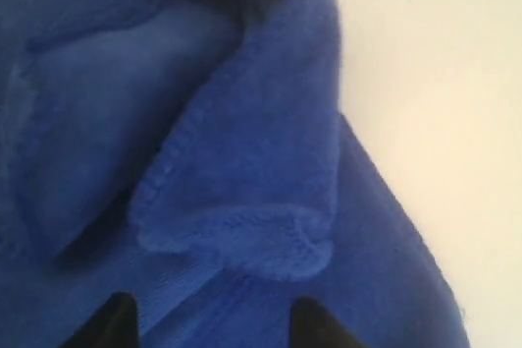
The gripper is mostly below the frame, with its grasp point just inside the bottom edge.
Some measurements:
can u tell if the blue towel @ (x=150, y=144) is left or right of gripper left
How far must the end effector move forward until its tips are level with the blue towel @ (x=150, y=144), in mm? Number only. 59
